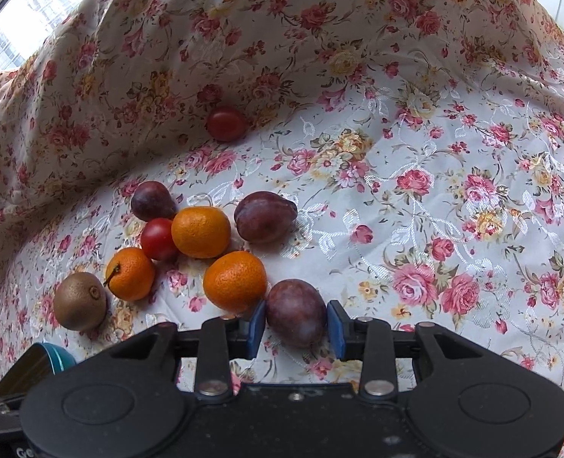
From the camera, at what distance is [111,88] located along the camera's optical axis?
211mm

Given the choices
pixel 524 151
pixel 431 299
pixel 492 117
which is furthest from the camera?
pixel 492 117

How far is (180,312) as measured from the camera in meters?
0.196

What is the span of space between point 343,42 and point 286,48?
5.2cm

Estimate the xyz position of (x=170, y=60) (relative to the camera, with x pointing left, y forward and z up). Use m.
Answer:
(0.101, 0.205, 0.149)

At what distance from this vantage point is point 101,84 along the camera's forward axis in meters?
0.207

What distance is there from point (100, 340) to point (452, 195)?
0.319m

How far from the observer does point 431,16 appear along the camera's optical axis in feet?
0.594

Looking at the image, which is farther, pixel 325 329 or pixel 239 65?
pixel 239 65

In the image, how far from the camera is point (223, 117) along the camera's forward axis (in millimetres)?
244

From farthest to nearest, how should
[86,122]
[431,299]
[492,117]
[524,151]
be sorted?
[86,122] > [492,117] > [524,151] > [431,299]

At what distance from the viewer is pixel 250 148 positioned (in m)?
0.249

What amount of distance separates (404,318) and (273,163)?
158 mm

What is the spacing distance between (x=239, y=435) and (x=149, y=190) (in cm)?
21.9

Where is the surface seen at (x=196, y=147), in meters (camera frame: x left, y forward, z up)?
(0.088, 0.275, 0.084)

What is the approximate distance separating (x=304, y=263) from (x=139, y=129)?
22.1cm

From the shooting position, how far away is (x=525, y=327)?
12.6cm

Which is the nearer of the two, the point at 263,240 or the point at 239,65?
the point at 263,240

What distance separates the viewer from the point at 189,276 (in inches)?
8.21

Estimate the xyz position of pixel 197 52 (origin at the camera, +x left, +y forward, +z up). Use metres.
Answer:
(0.073, 0.199, 0.150)

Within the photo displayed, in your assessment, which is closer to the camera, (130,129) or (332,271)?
(332,271)

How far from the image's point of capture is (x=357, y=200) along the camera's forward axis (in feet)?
0.646

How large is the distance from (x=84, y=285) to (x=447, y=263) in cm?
27.8
